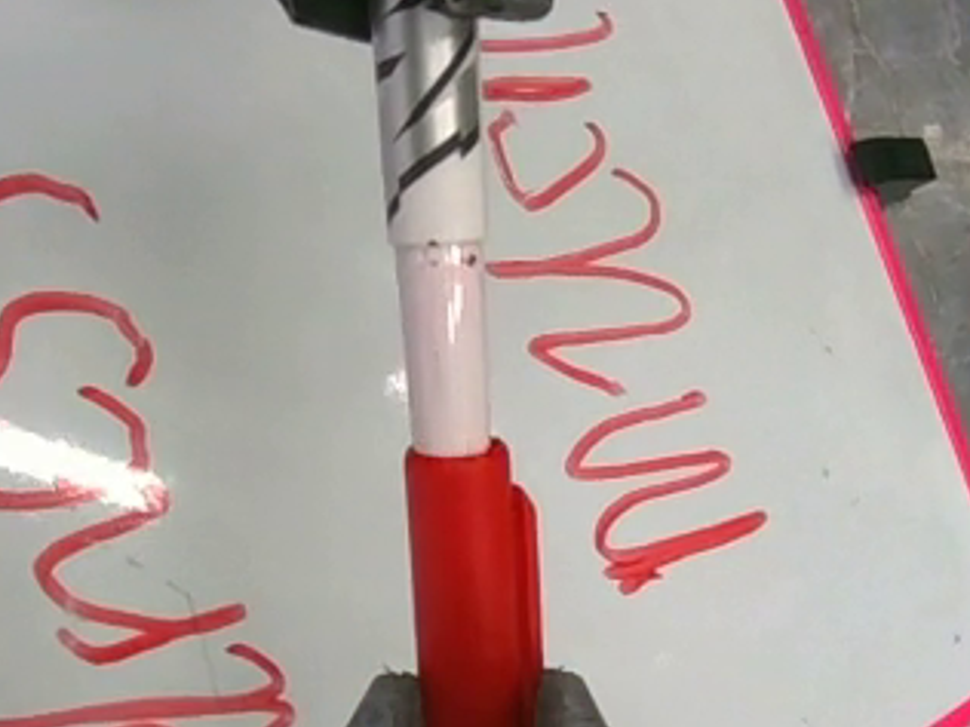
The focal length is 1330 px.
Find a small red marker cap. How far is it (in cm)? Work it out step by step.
Location: (471, 516)
Edge pixels: (416, 637), (538, 629)
Apparent span = sqrt((538 - 416)^2 + (637 - 629)^2) = 122 px
True span: about 1.3 cm
Distance from the camera = focal length * true span / apparent span = 1330 * 1.3 / 122 = 14.2 cm
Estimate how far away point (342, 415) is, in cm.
26.7
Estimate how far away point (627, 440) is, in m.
0.306
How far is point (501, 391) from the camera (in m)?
0.290
